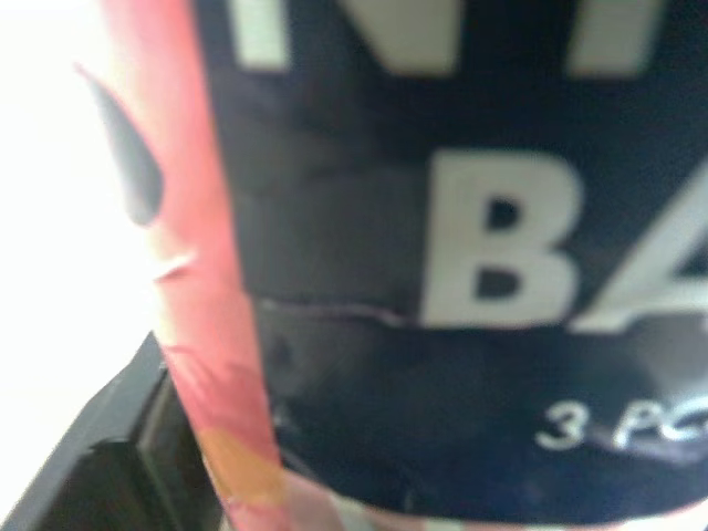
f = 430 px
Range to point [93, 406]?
60 millimetres
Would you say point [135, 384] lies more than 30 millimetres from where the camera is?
yes
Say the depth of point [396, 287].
49 millimetres
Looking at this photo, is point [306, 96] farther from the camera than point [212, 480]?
no
